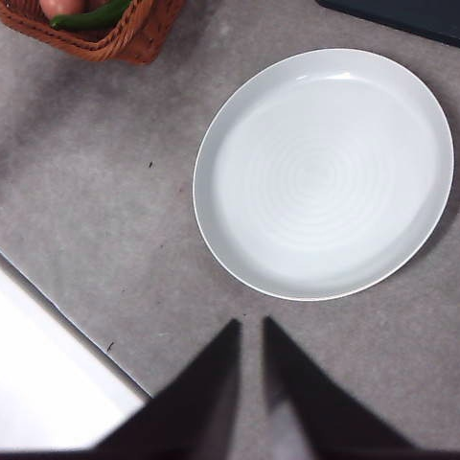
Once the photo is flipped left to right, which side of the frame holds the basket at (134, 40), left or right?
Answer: Right
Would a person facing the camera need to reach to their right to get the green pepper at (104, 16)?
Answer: Yes
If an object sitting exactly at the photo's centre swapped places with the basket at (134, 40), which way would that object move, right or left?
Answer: Left
